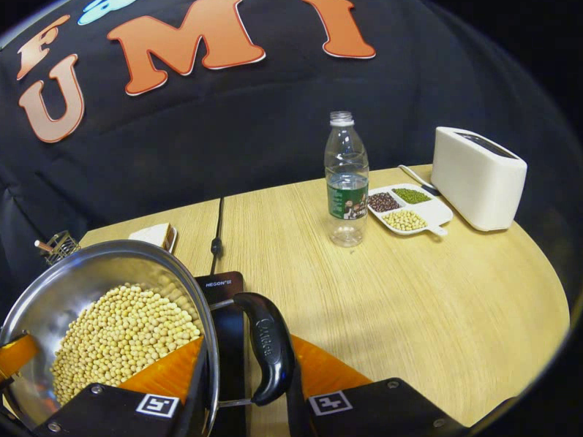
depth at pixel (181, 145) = 21.1 in
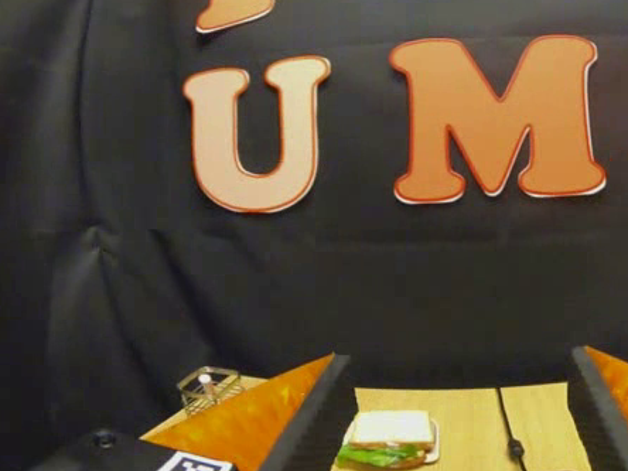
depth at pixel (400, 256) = 30.6 in
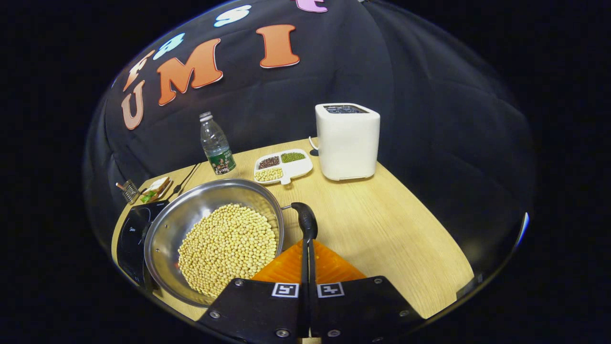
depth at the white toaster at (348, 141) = 10.4 in
